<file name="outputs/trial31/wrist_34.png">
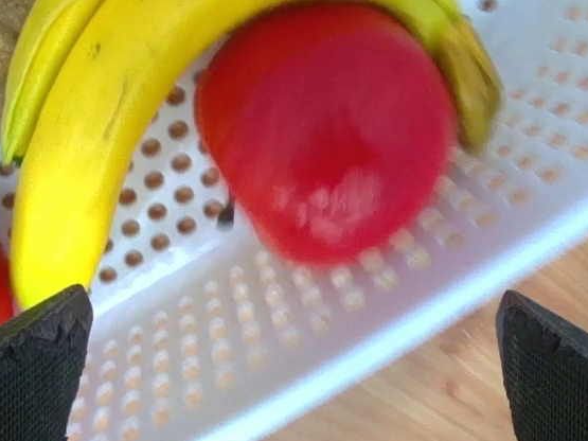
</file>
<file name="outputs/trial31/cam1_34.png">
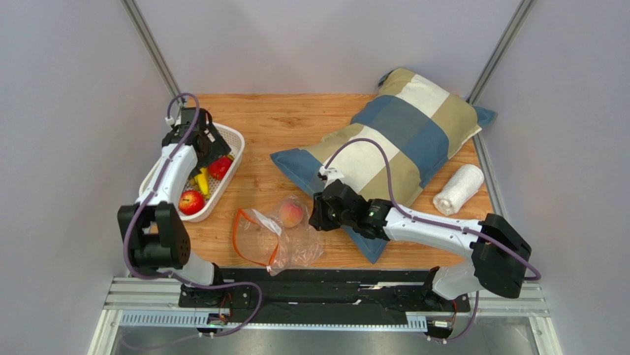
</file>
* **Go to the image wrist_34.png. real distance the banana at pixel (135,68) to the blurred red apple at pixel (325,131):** 5.3 cm.
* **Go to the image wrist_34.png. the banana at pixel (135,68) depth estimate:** 17.9 cm.
